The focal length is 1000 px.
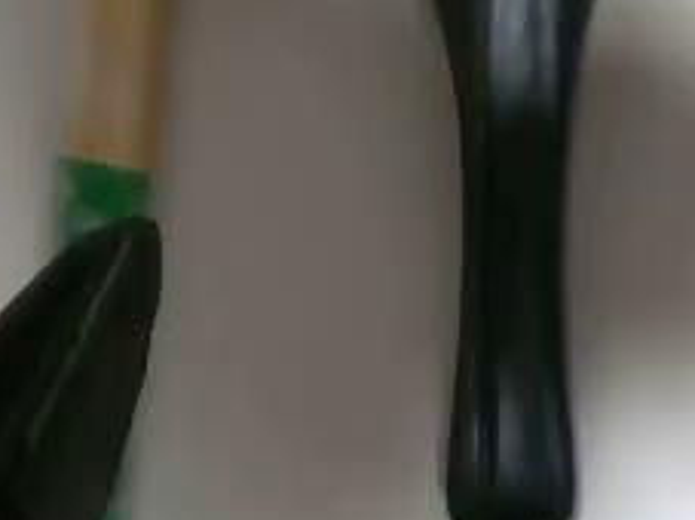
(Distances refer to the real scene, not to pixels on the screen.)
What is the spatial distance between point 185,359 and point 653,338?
86 mm

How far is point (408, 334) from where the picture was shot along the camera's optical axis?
182mm

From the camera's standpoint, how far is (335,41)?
17.7cm

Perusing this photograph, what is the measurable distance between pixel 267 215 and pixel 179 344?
0.03 m

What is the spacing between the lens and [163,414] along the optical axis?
0.19 metres

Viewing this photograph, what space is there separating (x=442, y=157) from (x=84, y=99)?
6.3cm

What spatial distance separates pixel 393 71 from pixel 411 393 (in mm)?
58

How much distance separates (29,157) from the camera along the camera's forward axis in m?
0.19

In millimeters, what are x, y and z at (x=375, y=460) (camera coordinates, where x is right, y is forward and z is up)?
(6, 187, -38)

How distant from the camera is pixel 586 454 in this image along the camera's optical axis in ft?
0.61

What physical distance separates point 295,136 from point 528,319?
2.07 inches

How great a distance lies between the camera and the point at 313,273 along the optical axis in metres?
0.18

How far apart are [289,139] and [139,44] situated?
30 mm

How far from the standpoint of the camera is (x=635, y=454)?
18.4 centimetres

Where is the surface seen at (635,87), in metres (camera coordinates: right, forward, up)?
(0.052, 0.176, 0.031)

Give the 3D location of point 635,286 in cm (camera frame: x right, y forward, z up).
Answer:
(5.3, 18.0, -0.5)

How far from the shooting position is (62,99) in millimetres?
185

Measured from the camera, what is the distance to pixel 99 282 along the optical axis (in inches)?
4.23
